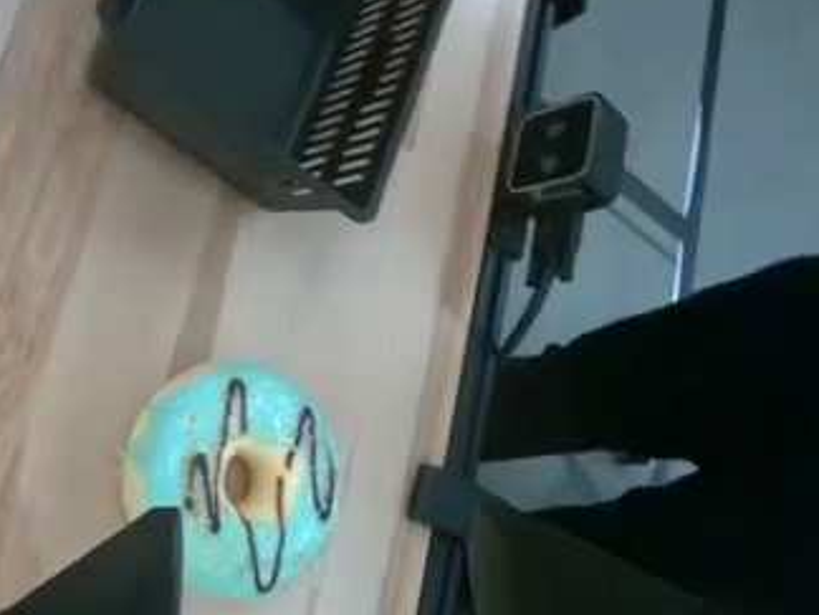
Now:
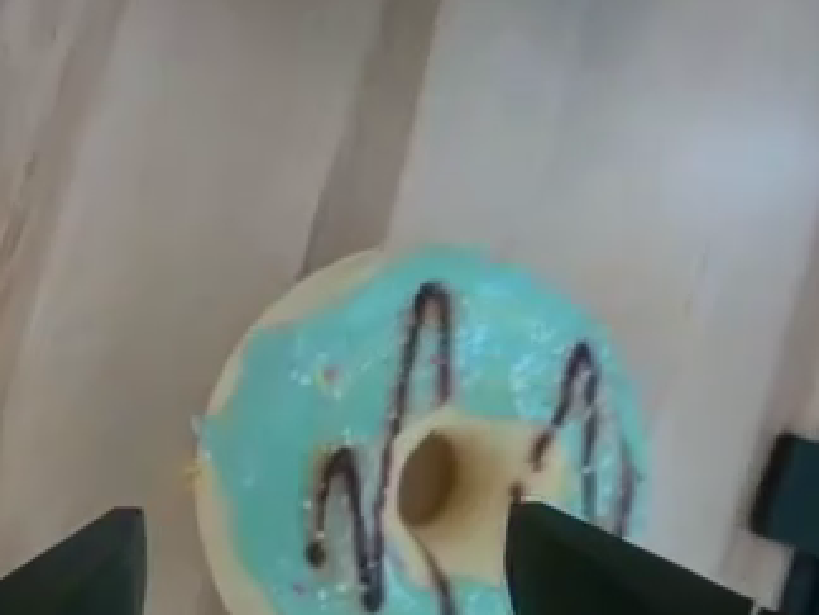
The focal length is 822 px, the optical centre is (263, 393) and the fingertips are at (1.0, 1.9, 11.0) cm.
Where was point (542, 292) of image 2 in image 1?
[289, 383]
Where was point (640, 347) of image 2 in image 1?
[344, 413]
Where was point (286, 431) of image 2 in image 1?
[174, 446]
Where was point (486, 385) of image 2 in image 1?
[262, 426]
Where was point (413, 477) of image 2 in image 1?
[230, 471]
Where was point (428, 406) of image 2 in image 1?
[236, 435]
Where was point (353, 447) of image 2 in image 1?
[204, 453]
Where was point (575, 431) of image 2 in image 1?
[305, 448]
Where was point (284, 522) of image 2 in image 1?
[173, 489]
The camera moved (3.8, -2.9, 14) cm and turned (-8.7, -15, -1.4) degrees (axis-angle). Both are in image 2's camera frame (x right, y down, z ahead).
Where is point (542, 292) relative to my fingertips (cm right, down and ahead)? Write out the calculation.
Same point in image 1: (289, 383)
Lens distortion: small, but the shift is too small to rely on once the turn is undone
Estimated depth ~ 14.3 cm
Right of the camera = (x - centre x) * depth / focal length = (542 - 263) * 14.3 / 822 = 4.9 cm
Down from the camera = (y - centre y) * depth / focal length = (292 - 393) * 14.3 / 822 = -1.8 cm
Offset = (right, down, depth) - fingertips = (4.9, -1.8, 14.3) - (1.0, 1.9, 11.0) = (3.9, -3.7, 3.3) cm
Between the fingers? no
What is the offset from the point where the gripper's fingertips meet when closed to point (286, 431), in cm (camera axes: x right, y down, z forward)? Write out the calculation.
Same point in image 1: (174, 446)
Lens distortion: small
Without the rotation = (174, 446) rotated by (8.7, 15, 1.4) degrees = (391, 321)
Parallax in y = 321 - 431 = -110 px
Pixels from centre = 321 - 393 = -72 px
Depth = (focal length * move down - pixels from centre * move ahead) / parallax = (822 * (-2.9) - (-72) * 14) / (-110) = (-2383.8 - (-1008)) / (-110) = -1375.8 / (-110) = 12.5 cm
Right of the camera = (x - centre x) * depth / focal length = (286 - 263) * 12.5 / 822 = 0.3 cm
Down from the camera = (y - centre y) * depth / focal length = (431 - 393) * 12.5 / 822 = 0.6 cm
Offset = (right, down, depth) - fingertips = (0.3, 0.6, 12.5) - (1.0, 1.9, 11.0) = (-0.7, -1.3, 1.5) cm
Between the fingers? no
